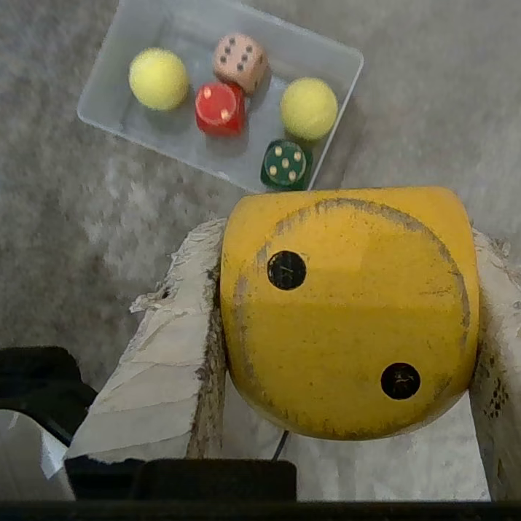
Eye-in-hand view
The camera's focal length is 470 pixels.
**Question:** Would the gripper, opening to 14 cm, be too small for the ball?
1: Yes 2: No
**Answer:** 2

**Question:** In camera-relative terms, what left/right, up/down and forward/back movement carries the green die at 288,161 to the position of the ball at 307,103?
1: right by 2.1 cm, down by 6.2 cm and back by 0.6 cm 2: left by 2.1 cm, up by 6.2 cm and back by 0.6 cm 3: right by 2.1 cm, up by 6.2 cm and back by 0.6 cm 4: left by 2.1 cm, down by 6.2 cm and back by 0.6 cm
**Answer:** 3

